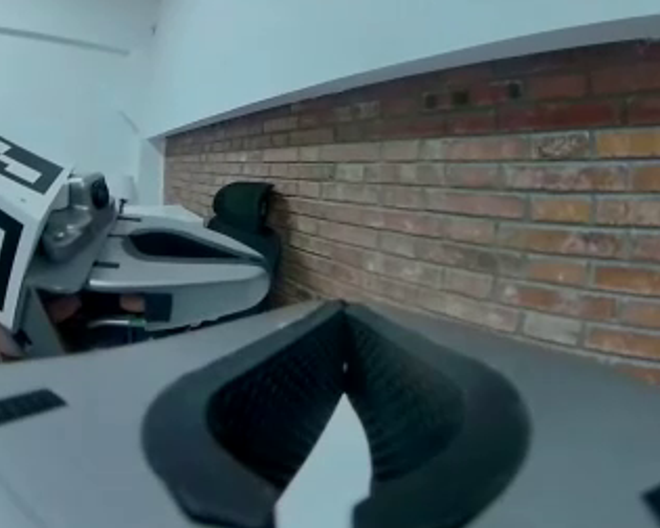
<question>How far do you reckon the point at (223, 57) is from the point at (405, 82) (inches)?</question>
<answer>About 31.2 inches, straight-line.</answer>
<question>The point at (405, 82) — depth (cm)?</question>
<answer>Maybe 63.5 centimetres.</answer>
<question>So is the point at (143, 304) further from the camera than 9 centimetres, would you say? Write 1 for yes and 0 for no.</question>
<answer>1</answer>
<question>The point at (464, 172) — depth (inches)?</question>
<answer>About 23.2 inches from the camera.</answer>
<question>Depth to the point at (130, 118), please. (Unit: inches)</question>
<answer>Somewhere near 78.5 inches.</answer>
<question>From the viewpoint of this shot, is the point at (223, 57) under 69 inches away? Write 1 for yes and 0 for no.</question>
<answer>1</answer>
